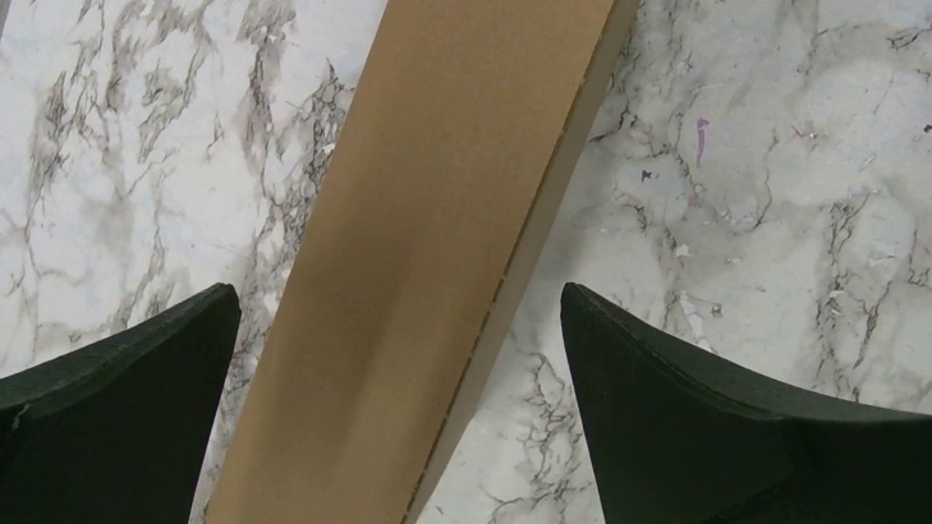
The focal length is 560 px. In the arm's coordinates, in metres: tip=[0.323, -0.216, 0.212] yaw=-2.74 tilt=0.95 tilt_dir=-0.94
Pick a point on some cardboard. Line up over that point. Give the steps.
Cardboard: pixel (399, 322)
Going straight down, the gripper lands at: (406, 295)
Error right in the picture ≈ -0.002 m
Error up in the picture ≈ -0.008 m
Picture right, in the arm's axes = (cos(yaw), sin(yaw)) = (cos(-2.74), sin(-2.74)) = (-0.920, -0.391)
Picture up, in the arm's axes = (-sin(yaw), cos(yaw)) = (0.391, -0.920)
Move = error right × picture right + error up × picture up = -0.002 × (-0.920, -0.391) + (-0.008) × (0.391, -0.920) = (-0.001, 0.008) m
Goal = tip + move = (0.323, -0.216) + (-0.001, 0.008) = (0.322, -0.208) m
Distance to move = √((-0.001)² + 0.008²) = 0.008 m
Lined up to begin with (within 0.02 m)? 0.008 < 0.02, so yes
